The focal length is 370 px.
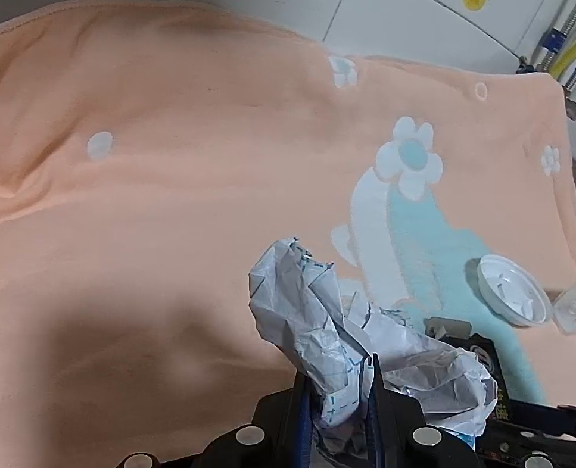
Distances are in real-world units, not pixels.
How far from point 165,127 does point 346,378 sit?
0.780 feet

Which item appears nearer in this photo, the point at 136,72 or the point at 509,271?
the point at 136,72

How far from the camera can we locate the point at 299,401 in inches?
3.47

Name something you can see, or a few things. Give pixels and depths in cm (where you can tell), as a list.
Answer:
- peach flowered towel (97, 244): 22.3 cm
- box (484, 354)
- crumpled white paper (312, 304): 10.5 cm

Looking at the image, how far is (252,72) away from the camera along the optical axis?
277 millimetres

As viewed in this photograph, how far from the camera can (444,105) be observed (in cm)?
40.1

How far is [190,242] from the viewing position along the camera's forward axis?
0.25 m

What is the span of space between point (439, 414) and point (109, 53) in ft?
0.90

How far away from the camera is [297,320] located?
0.10 metres

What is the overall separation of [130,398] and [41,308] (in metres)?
0.08

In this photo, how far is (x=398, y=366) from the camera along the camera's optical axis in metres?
0.11

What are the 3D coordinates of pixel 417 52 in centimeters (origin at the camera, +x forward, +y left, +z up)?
(37.3, -14.3, 21.7)

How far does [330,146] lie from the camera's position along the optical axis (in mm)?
353

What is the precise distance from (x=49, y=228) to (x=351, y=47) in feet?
1.03

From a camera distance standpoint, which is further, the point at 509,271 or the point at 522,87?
the point at 522,87

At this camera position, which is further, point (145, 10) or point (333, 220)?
point (333, 220)

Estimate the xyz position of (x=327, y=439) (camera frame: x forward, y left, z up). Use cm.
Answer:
(10.2, -1.1, -6.5)

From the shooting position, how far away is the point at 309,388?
0.10m
